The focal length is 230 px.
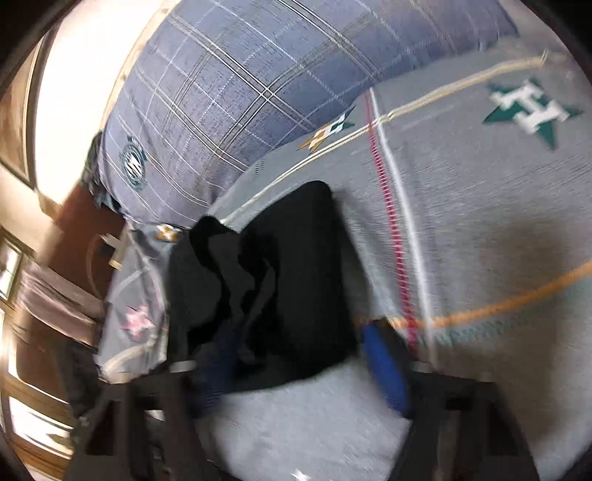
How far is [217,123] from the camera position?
0.36 metres

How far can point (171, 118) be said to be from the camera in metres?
0.36

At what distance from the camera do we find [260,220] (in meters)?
0.16

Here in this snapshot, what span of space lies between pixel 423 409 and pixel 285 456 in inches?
5.28

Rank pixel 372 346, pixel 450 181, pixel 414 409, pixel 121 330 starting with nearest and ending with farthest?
pixel 414 409, pixel 372 346, pixel 450 181, pixel 121 330

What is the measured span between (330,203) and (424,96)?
170mm

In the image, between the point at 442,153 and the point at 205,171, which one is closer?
the point at 442,153

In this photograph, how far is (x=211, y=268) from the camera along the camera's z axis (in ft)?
0.48

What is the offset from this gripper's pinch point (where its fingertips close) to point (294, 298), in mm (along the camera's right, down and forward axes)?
(-4, -17, -11)

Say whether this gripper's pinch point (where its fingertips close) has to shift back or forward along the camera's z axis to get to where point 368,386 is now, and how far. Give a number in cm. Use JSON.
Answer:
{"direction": "back", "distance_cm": 1.9}

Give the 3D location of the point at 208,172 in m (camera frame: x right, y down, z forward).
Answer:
(-0.199, -0.193, 0.445)

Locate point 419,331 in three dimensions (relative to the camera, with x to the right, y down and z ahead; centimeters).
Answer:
(6.2, 3.7, 10.3)

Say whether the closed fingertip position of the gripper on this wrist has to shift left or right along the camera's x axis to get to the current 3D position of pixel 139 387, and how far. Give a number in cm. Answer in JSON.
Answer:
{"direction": "left", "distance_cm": 6.3}

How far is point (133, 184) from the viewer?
0.51 metres

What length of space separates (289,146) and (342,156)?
0.606 ft

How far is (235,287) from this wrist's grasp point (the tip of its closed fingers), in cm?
4.7

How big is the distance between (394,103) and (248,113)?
26.0cm

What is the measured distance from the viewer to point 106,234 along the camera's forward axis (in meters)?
0.59

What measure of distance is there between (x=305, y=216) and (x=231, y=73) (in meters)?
0.36

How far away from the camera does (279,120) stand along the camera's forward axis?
348 millimetres

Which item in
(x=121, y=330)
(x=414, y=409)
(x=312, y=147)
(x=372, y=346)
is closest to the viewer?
(x=414, y=409)

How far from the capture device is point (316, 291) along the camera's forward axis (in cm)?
11.5

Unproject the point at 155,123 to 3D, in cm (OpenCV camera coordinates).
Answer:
(-33.4, -31.8, 37.4)

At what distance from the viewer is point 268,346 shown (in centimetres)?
11.9

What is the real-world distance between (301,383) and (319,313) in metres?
0.07

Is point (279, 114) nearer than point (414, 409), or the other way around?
point (414, 409)

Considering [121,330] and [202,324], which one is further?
[121,330]
